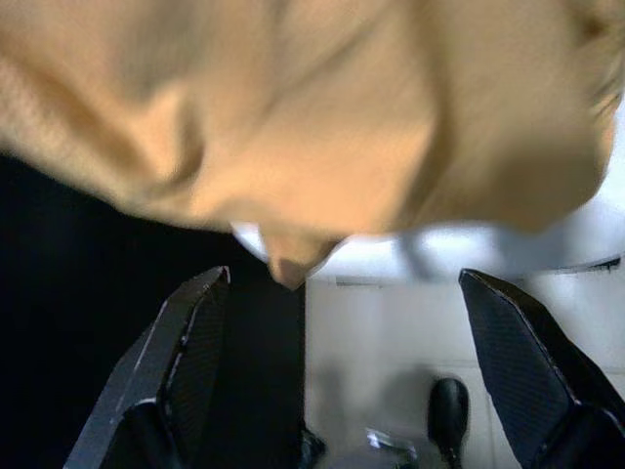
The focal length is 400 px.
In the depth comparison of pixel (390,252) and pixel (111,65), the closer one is pixel (111,65).
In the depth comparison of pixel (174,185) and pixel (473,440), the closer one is pixel (174,185).
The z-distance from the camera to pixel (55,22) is 8 cm.
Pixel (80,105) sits 9 cm from the camera.
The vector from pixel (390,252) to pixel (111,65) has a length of 26 cm.
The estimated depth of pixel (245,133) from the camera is 10 cm.
